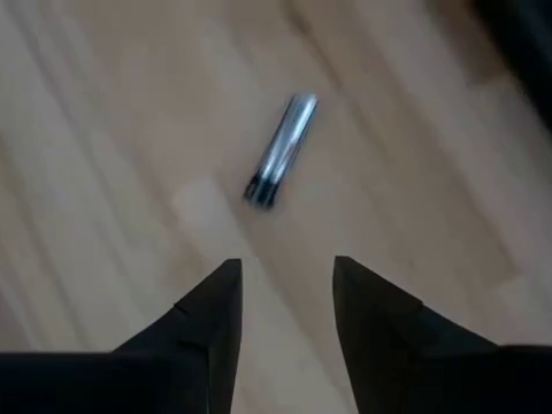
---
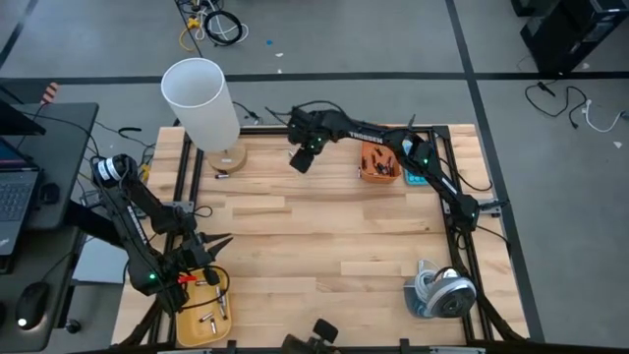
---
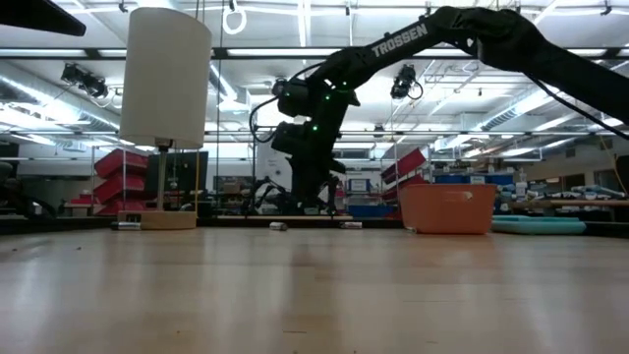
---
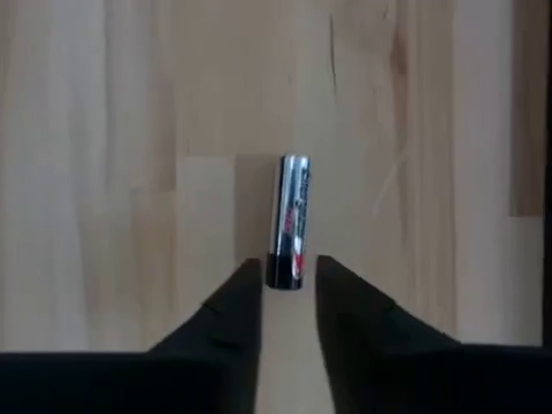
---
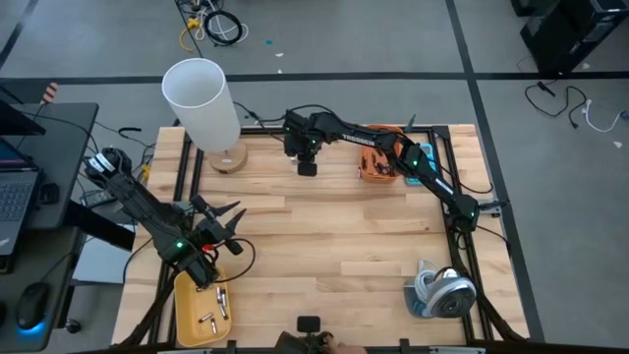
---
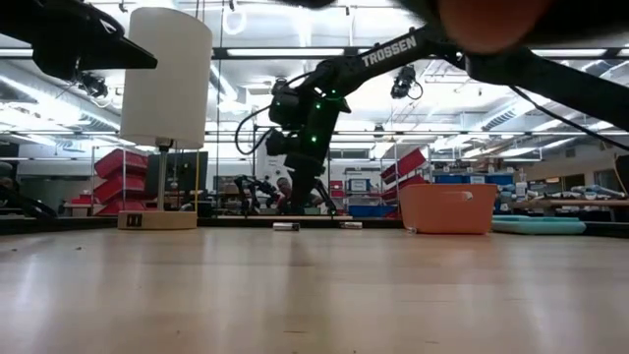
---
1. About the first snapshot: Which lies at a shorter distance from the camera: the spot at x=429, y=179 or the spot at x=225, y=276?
the spot at x=225, y=276
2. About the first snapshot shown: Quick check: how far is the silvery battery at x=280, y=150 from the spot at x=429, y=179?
6.5cm
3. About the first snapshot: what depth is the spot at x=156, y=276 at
16.3cm
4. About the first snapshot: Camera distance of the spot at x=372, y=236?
16.3cm
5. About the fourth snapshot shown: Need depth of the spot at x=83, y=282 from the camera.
13.5cm
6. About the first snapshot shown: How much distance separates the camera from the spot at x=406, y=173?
16.4cm
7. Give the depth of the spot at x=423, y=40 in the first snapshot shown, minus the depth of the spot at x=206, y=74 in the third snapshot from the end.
2.4cm
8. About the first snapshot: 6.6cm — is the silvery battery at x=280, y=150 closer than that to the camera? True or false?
false
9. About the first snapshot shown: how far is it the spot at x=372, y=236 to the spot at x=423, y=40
8.6cm
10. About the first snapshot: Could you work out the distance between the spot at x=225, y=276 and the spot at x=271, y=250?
7.4cm
